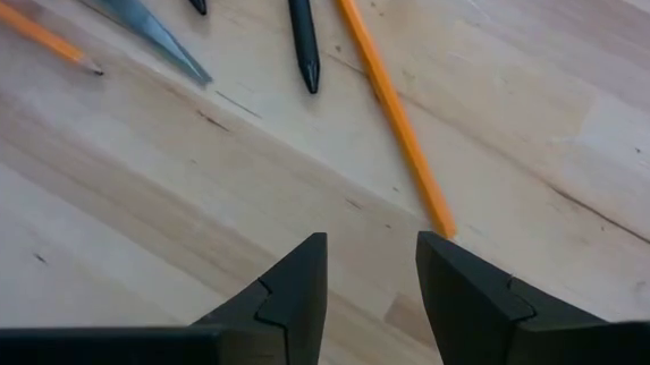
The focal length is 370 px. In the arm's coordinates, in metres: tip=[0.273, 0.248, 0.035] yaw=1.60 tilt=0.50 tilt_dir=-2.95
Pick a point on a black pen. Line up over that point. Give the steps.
Black pen: at (296, 5)
Going straight down, the gripper lands at: (378, 248)
Gap right in the image ≈ -0.036 m
Gap up in the image ≈ 0.110 m
Image right, in the arm's axes = (cos(yaw), sin(yaw)) = (cos(1.60), sin(1.60)) = (-0.029, 1.000)
Image up, in the arm's axes = (-sin(yaw), cos(yaw)) = (-1.000, -0.029)
Move = gap right * image right + gap up * image up = -0.036 * (-0.029, 1.000) + 0.110 * (-1.000, -0.029) = (-0.109, -0.039) m
New position = tip + move = (0.273, 0.248) + (-0.109, -0.039) = (0.164, 0.209) m
Length of the move = sqrt((-0.109)^2 + (-0.039)^2) = 0.116 m
Lined up to begin with (within 0.02 m)? 0.116 >= 0.02, so no
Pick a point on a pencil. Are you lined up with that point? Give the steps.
Pencil: at (432, 197)
Going straight down, the gripper lands at: (378, 248)
Gap right in the image ≈ 0.024 m
Gap up in the image ≈ 0.020 m
Image right, in the arm's axes = (cos(yaw), sin(yaw)) = (cos(1.60), sin(1.60)) = (-0.029, 1.000)
Image up, in the arm's axes = (-sin(yaw), cos(yaw)) = (-1.000, -0.029)
Move = gap right * image right + gap up * image up = 0.024 * (-0.029, 1.000) + 0.020 * (-1.000, -0.029) = (-0.021, 0.023) m
New position = tip + move = (0.273, 0.248) + (-0.021, 0.023) = (0.252, 0.271) m
Length of the move = sqrt((-0.021)^2 + 0.023^2) = 0.031 m
Lined up (within 0.02 m)? 0.031 >= 0.02, so no
